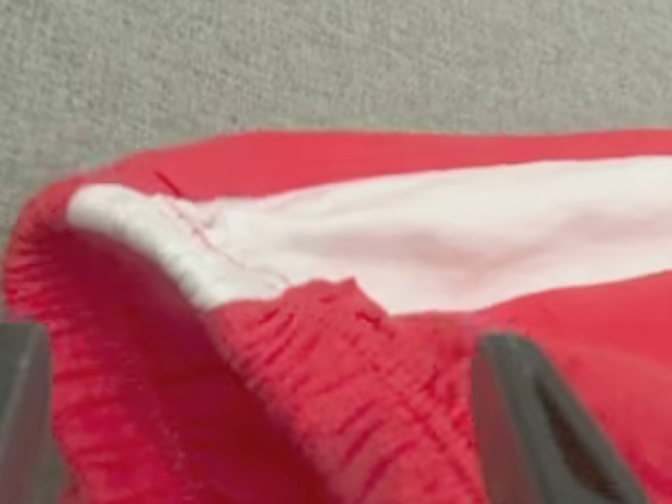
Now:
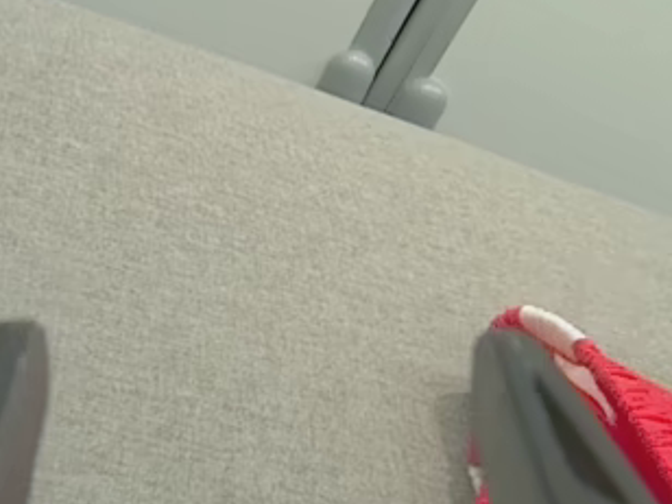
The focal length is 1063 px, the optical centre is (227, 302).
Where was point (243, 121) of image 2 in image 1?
out of view
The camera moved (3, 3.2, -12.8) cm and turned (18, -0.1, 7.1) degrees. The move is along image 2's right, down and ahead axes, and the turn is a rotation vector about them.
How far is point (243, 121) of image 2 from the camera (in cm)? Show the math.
Match in image 1: out of view, so can't triangulate
Estimated depth ~ 44.1 cm
